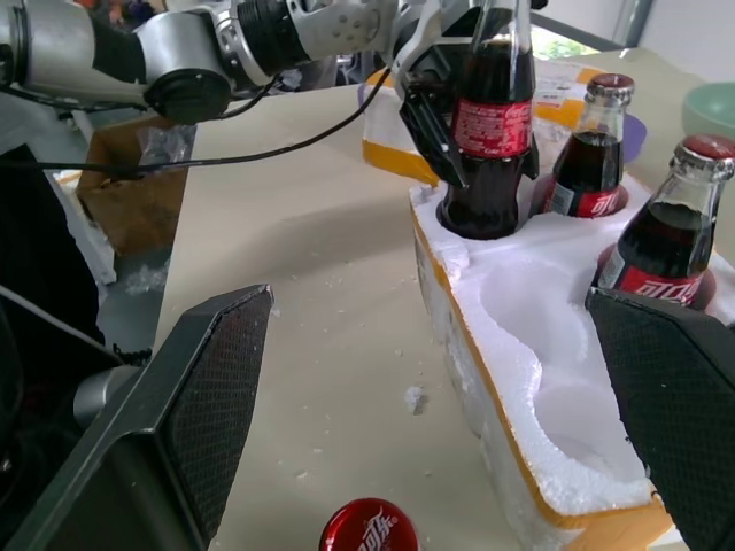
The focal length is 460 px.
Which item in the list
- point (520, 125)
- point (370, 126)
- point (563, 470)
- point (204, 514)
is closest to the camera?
point (204, 514)

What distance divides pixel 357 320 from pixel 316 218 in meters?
0.167

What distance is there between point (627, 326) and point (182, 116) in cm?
35.6

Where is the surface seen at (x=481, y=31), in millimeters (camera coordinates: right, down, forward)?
(66, -136, 249)

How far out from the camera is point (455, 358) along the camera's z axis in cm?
30.1

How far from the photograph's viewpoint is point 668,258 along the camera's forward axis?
9.63 inches

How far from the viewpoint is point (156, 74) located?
0.326 metres

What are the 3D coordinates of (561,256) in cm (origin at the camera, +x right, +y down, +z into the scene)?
(12.9, -1.3, 29.4)

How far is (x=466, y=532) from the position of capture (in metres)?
0.260

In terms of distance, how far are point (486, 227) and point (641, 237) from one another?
9.6cm

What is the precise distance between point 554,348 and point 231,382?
0.772 ft

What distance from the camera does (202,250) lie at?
1.619ft

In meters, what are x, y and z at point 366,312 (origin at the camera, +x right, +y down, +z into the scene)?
(0.004, 0.032, 0.397)

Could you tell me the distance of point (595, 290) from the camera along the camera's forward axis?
0.100m

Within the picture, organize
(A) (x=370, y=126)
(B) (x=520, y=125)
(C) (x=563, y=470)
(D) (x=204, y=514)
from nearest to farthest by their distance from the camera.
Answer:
(D) (x=204, y=514), (C) (x=563, y=470), (B) (x=520, y=125), (A) (x=370, y=126)

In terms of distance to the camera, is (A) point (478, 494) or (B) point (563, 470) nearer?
(B) point (563, 470)

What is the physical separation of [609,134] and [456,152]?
103 mm

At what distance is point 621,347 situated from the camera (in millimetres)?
89

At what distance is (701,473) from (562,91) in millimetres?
481

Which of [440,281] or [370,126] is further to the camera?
[370,126]

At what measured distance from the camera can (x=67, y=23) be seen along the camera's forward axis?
29.2cm

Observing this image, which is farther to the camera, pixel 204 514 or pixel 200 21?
pixel 200 21

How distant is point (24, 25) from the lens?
0.276 m
